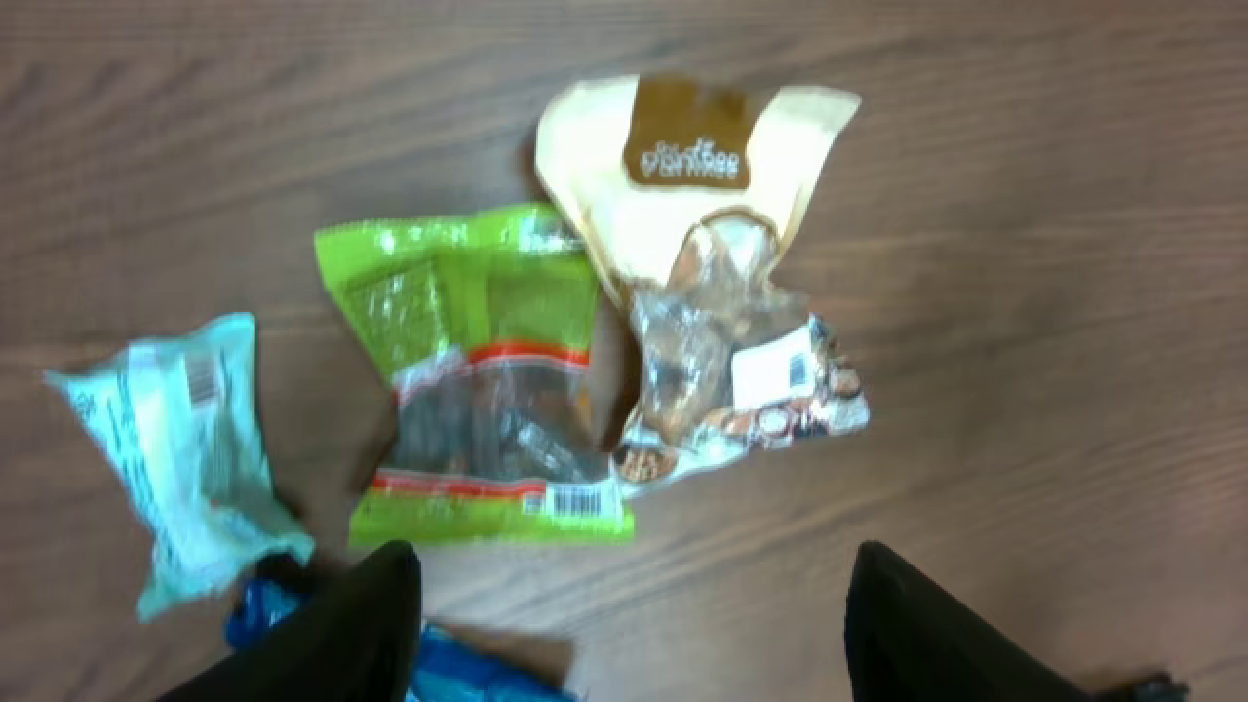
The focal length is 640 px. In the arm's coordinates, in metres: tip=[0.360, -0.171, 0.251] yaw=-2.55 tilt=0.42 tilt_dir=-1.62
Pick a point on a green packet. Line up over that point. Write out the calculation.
Green packet: pixel (461, 291)
Spot straight below the gripper: (509, 367)
Offset right in the image ≈ -0.021 m
Offset up in the image ≈ 0.035 m
Image right, in the arm's axes = (cos(yaw), sin(yaw)) = (cos(-2.55), sin(-2.55)) = (-0.830, -0.558)
Image up, in the arm's axes = (-sin(yaw), cos(yaw)) = (0.558, -0.830)
Move = offset right · image right + offset up · image up = -0.021 · (-0.830, -0.558) + 0.035 · (0.558, -0.830) = (0.037, -0.017) m
New position = tip + move = (0.360, -0.171) + (0.037, -0.017) = (0.397, -0.188) m
Distance to move = √(0.037² + (-0.017)²) = 0.041 m
Lined up already (within 0.02 m)? 0.041 ≥ 0.02, so no
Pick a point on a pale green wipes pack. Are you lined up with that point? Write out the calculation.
Pale green wipes pack: pixel (162, 402)
Spot straight below the gripper: (509, 367)
Offset right in the image ≈ -0.151 m
Offset up in the image ≈ -0.014 m
Image right, in the arm's axes = (cos(yaw), sin(yaw)) = (cos(-2.55), sin(-2.55)) = (-0.830, -0.558)
Image up, in the arm's axes = (-sin(yaw), cos(yaw)) = (0.558, -0.830)
Move = offset right · image right + offset up · image up = -0.151 · (-0.830, -0.558) + (-0.014) · (0.558, -0.830) = (0.118, 0.096) m
New position = tip + move = (0.360, -0.171) + (0.118, 0.096) = (0.478, -0.075) m
Distance to move = √(0.118² + 0.096²) = 0.152 m
Lined up (within 0.02 m)? 0.152 ≥ 0.02, so no
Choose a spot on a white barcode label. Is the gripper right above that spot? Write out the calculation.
White barcode label: pixel (773, 367)
Spot straight below the gripper: (509, 367)
Offset right in the image ≈ 0.141 m
Offset up in the image ≈ -0.005 m
Image right, in the arm's axes = (cos(yaw), sin(yaw)) = (cos(-2.55), sin(-2.55)) = (-0.830, -0.558)
Image up, in the arm's axes = (-sin(yaw), cos(yaw)) = (0.558, -0.830)
Move = offset right · image right + offset up · image up = 0.141 · (-0.830, -0.558) + (-0.005) · (0.558, -0.830) = (-0.120, -0.075) m
New position = tip + move = (0.360, -0.171) + (-0.120, -0.075) = (0.240, -0.246) m
Distance to move = √((-0.120)² + (-0.075)²) = 0.142 m
Lined up (within 0.02 m)? 0.142 ≥ 0.02, so no
